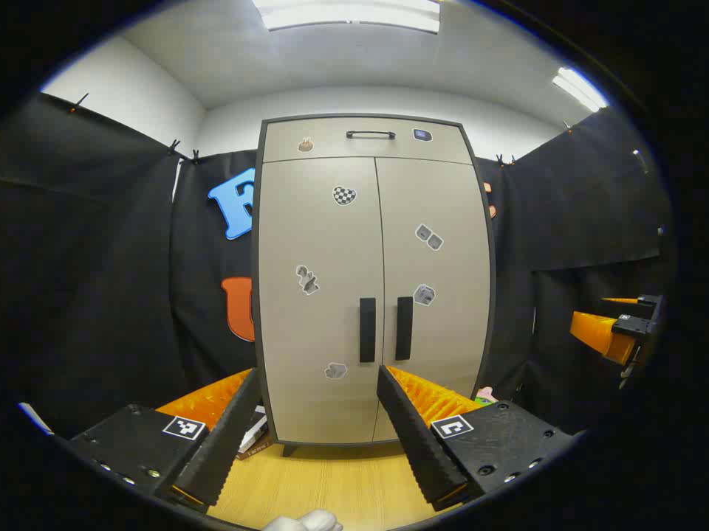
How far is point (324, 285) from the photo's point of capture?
17.43 inches

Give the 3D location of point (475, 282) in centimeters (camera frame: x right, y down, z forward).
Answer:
(27.0, 4.0, 47.3)

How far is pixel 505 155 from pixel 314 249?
1.689 metres

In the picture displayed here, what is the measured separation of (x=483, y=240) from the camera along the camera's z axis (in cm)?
47.5

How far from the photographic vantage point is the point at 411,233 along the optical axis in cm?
46.5

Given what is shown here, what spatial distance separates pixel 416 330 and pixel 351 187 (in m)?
0.353

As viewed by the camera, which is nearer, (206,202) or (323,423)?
(323,423)

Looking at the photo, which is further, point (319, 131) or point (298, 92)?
point (298, 92)

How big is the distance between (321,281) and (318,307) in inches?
2.23

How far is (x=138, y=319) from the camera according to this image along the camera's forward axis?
0.569 m

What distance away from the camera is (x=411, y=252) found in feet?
1.517

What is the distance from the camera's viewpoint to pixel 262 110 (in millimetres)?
1312

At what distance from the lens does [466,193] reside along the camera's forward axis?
48.7 centimetres

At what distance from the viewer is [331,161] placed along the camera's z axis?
0.460m

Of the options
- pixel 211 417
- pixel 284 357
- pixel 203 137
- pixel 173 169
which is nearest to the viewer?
pixel 211 417

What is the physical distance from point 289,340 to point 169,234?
798 mm

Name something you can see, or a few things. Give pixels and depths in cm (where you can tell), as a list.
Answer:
- pale wooden floor (326, 483)
- shoe cabinet (371, 280): 45.1 cm

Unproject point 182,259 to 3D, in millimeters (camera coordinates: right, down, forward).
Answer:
(-728, -34, 812)
